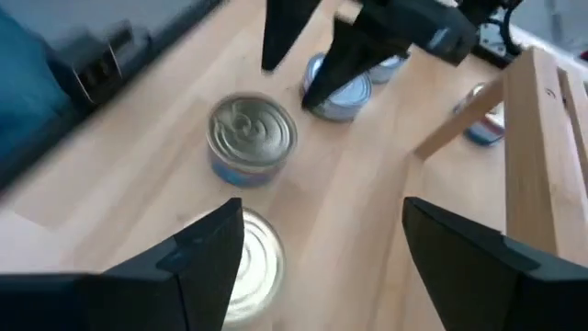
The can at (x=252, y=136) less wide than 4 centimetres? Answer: No.
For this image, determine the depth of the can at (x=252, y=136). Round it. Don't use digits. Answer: Twenty-seven centimetres.
